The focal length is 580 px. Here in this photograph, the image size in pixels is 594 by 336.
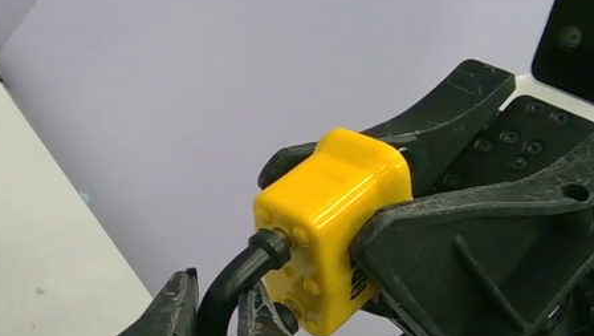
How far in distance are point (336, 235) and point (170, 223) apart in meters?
0.776

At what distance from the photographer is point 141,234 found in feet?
2.932

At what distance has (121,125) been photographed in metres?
0.890

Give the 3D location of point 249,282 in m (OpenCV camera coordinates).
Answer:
(-0.011, 0.026, 0.128)

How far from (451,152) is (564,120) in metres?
0.040

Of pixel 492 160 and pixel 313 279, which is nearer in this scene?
pixel 313 279

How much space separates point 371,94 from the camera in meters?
0.780

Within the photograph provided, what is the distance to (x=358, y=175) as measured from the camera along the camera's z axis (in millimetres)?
143

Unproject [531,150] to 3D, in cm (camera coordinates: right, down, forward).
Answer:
(8.1, -0.6, 21.1)

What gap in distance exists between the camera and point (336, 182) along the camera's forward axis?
14.1 cm

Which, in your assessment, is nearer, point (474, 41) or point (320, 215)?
point (320, 215)

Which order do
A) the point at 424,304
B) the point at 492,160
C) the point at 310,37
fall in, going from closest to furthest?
the point at 424,304 → the point at 492,160 → the point at 310,37

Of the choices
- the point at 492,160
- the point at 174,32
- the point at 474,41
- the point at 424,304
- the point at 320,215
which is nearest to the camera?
the point at 320,215

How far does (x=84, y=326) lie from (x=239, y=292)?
25.69 inches

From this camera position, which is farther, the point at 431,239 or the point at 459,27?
the point at 459,27

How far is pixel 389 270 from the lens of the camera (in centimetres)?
14.2

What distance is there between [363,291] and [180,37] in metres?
0.761

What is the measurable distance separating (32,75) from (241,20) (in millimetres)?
379

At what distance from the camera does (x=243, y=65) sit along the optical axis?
0.826m

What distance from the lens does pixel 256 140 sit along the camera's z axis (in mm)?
830

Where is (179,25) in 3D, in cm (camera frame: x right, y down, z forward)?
(-17.3, -20.6, 84.8)

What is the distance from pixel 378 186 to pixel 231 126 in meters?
0.708

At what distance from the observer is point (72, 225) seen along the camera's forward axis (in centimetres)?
80.3
